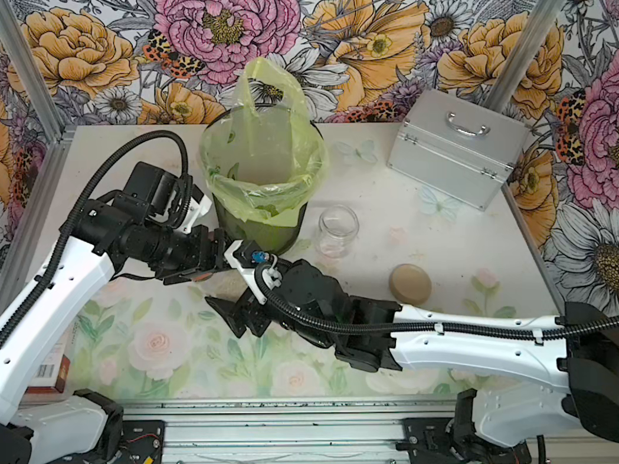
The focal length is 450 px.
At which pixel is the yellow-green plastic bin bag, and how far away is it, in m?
(264, 157), 0.987 m
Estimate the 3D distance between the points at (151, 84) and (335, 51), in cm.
47.7
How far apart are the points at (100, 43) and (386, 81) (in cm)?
72.4
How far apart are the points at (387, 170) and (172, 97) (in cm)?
59.8
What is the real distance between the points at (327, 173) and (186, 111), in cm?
57.2
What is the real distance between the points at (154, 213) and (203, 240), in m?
0.082
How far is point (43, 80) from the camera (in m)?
1.152
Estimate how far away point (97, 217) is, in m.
0.525
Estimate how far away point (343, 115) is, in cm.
126.4
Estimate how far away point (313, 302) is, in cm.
54.5
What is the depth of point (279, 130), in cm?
91.3
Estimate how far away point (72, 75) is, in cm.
114.4
